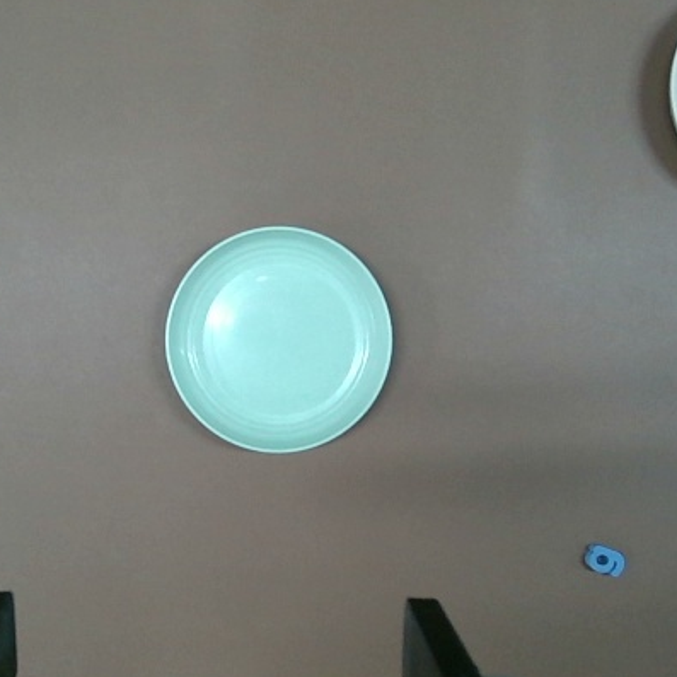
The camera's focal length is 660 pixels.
**Question:** Can you estimate how wide the plate at pixel [278, 321] actually is? (in millimeters)
**Answer:** 200 mm.

**Question:** distance from camera to the plate at pixel [278, 321]? (in millimeters)
**Answer:** 605 mm.

